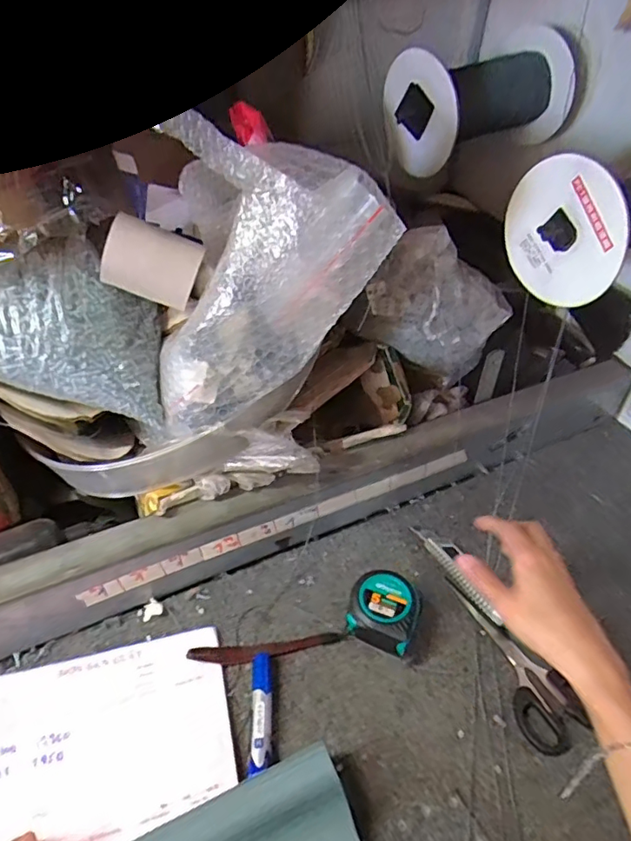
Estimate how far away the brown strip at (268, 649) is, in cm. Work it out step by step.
Edges: (187, 657), (344, 639)
Real size ≈ 14.0 cm
Size in the image = √((344 - 187)² + (657 - 639)²) = 158 px
Focal length ≈ 550 px
Depth = focal length × real size / size in the image = 550 × 14.0 / 158 = 48.7 cm
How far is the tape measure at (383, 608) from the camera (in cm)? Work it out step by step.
Edges: (396, 572), (370, 646)
Real size ≈ 7.1 cm
Size in the image = √((396 - 370)² + (646 - 572)²) = 78 px
Depth = focal length × real size / size in the image = 550 × 7.1 / 78 = 50.1 cm
